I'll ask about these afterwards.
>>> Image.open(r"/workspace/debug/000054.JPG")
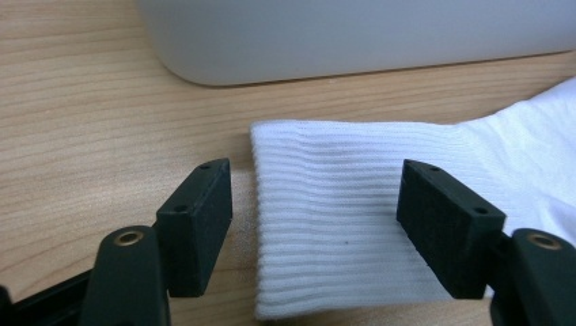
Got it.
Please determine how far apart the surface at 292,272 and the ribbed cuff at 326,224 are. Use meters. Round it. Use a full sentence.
The ribbed cuff at 326,224 lies at a distance from the surface at 292,272 of about 0.03 meters.
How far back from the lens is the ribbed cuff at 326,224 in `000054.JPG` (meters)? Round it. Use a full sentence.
The z-distance from the camera to the ribbed cuff at 326,224 in `000054.JPG` is 0.15 meters.
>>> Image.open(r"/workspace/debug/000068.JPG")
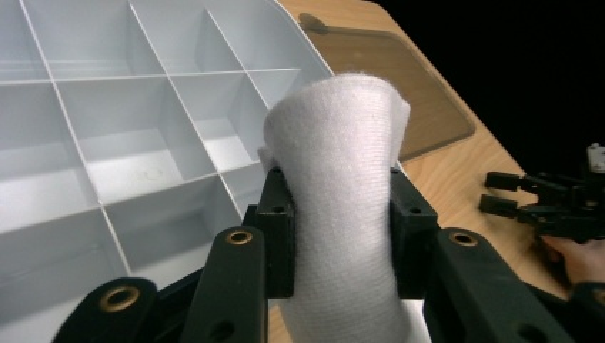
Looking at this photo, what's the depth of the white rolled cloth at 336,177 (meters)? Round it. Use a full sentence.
Along the camera's viewing axis, the white rolled cloth at 336,177 is 0.08 meters out.
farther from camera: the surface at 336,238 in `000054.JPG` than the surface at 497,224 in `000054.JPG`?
yes
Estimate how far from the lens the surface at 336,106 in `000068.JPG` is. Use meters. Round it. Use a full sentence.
The estimated depth of the surface at 336,106 in `000068.JPG` from the camera is 0.08 meters.
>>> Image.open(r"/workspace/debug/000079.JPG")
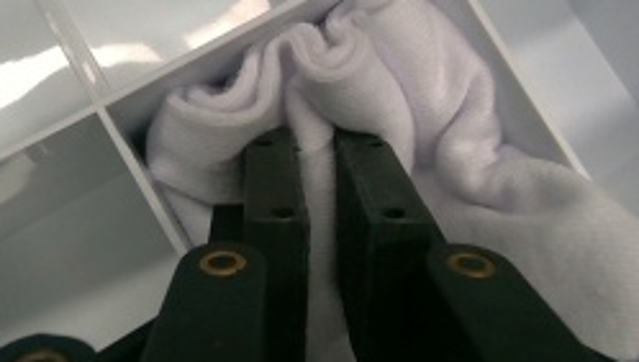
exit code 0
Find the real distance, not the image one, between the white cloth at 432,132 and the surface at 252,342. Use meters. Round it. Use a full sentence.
A string stretched from the white cloth at 432,132 to the surface at 252,342 would measure 0.09 meters.
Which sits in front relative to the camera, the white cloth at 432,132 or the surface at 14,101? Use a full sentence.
Out of the white cloth at 432,132 and the surface at 14,101, closest to the camera is the white cloth at 432,132.
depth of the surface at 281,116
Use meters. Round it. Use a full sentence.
The range from the camera to the surface at 281,116 is 0.13 meters.
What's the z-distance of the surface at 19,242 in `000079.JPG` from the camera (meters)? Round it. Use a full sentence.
The range from the camera to the surface at 19,242 in `000079.JPG` is 0.20 meters.
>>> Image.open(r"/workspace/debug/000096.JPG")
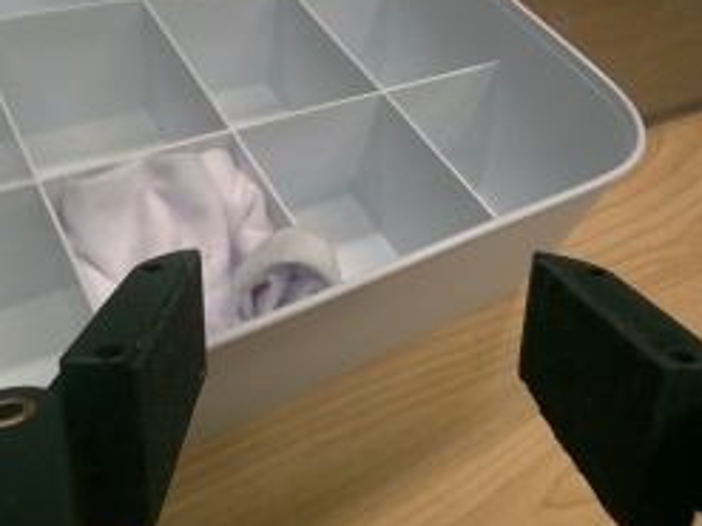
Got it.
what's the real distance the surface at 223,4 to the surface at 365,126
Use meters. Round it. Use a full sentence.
The surface at 223,4 and the surface at 365,126 are 0.10 meters apart.
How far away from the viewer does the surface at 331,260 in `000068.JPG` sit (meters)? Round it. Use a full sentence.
The camera is separated from the surface at 331,260 in `000068.JPG` by 0.08 meters.
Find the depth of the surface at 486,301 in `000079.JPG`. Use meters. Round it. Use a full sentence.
Looking through the camera, the surface at 486,301 in `000079.JPG` is about 0.07 meters away.
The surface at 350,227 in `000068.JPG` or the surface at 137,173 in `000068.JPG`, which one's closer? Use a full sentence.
The surface at 137,173 in `000068.JPG` and the surface at 350,227 in `000068.JPG` differ in depth, and the closer of them is the surface at 350,227 in `000068.JPG`.
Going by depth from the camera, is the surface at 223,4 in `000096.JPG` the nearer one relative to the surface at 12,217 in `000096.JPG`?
no
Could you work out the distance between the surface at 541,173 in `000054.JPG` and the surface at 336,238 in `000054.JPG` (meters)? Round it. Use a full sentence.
The distance from the surface at 541,173 in `000054.JPG` to the surface at 336,238 in `000054.JPG` is 0.14 meters.
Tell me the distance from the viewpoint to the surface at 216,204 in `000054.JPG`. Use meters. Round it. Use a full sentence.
The z-distance from the camera to the surface at 216,204 in `000054.JPG` is 0.09 meters.
